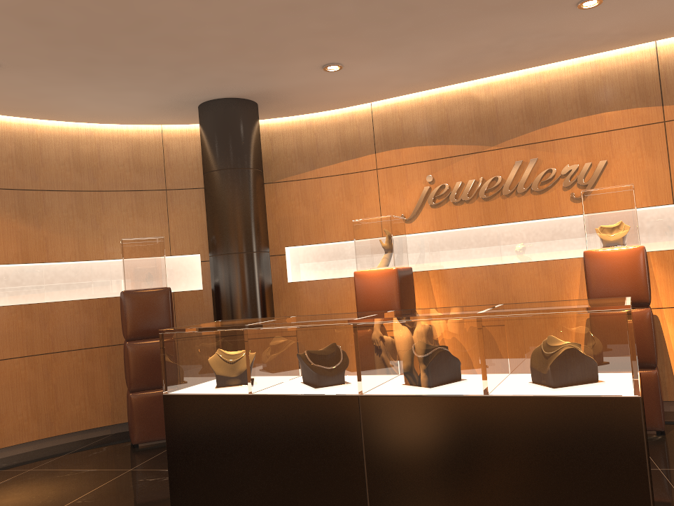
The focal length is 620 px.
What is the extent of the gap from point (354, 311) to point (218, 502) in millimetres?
3616

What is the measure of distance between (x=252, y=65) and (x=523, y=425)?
149 inches

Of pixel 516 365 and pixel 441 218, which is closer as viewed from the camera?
pixel 516 365

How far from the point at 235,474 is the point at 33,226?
13.4ft

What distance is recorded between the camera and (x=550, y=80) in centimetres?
602

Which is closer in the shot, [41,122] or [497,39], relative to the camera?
[497,39]

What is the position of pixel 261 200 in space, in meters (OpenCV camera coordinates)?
(-0.76, -0.53, 6.25)

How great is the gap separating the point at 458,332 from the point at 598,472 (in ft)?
2.65

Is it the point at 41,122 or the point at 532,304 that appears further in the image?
the point at 41,122

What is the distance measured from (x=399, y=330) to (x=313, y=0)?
7.95 ft

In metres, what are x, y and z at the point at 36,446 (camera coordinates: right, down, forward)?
(-2.99, 1.93, 6.14)

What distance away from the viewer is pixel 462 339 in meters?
2.86

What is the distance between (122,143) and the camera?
681cm

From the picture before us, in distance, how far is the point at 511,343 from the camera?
2764 mm

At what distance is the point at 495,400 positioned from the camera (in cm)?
278

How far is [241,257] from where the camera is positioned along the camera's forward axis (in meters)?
6.05

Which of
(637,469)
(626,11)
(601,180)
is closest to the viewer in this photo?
(637,469)

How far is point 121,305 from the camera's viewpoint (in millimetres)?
5956

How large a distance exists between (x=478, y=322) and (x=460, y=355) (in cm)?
17

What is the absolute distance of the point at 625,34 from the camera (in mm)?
5324

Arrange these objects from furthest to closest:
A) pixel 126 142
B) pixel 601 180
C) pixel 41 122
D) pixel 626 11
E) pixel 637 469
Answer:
pixel 126 142
pixel 41 122
pixel 601 180
pixel 626 11
pixel 637 469

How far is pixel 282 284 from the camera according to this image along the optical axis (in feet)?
23.1

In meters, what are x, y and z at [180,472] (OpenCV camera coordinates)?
(-0.90, 1.26, 3.54)
